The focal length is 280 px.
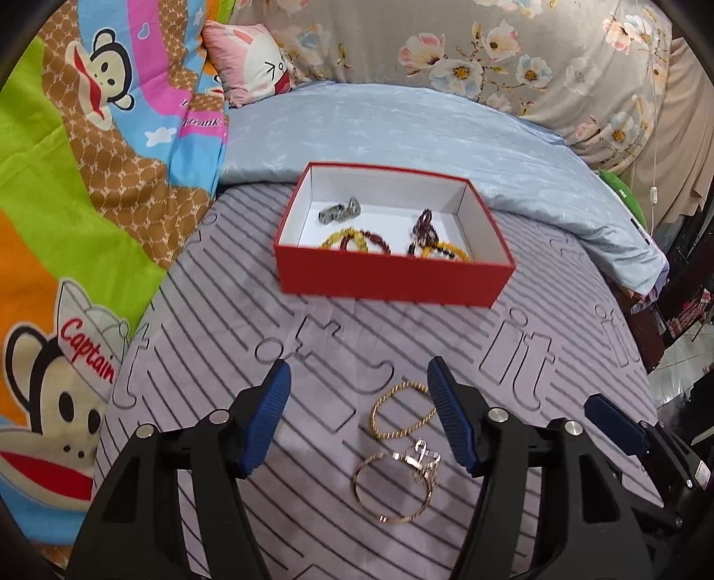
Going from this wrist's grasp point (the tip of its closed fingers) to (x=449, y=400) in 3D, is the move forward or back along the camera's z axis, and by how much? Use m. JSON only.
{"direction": "back", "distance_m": 0.042}

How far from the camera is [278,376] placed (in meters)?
0.104

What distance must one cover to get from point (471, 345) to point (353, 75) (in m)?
1.107

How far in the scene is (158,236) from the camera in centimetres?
33.2

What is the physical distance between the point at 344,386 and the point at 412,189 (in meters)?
0.282

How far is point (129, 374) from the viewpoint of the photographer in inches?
7.42

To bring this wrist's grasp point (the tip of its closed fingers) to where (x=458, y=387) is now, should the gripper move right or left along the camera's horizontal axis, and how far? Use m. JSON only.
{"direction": "right", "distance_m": 0.038}

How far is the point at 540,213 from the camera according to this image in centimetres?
40.4

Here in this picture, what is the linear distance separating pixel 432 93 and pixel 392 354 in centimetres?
107.9

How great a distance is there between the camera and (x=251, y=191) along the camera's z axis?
0.395m

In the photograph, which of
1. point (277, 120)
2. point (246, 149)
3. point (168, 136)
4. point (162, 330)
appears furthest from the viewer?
point (277, 120)

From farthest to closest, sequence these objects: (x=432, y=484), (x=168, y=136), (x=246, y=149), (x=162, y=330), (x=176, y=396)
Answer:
(x=246, y=149) > (x=168, y=136) > (x=162, y=330) > (x=176, y=396) > (x=432, y=484)

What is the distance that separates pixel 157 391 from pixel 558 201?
0.693 metres

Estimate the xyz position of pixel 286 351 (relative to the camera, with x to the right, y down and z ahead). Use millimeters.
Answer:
(-62, 54, 232)

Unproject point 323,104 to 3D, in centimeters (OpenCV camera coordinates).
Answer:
(-9.8, -54.6, 67.0)

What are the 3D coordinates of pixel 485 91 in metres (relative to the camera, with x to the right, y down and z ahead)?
(0.539, -0.832, 0.832)

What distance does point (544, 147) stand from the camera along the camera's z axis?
0.761 m

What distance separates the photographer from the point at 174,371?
0.202m

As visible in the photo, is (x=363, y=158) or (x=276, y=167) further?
(x=363, y=158)

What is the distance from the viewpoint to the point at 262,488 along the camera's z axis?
6.12 inches

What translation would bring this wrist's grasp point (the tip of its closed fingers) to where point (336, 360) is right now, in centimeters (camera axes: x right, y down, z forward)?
(-1.7, 2.6, 10.0)

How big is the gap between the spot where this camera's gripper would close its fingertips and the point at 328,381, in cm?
10.0

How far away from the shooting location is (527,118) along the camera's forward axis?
861 millimetres

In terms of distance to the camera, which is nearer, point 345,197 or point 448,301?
point 448,301

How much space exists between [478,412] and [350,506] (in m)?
0.147

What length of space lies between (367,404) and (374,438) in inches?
1.14

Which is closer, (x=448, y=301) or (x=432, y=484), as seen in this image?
(x=432, y=484)
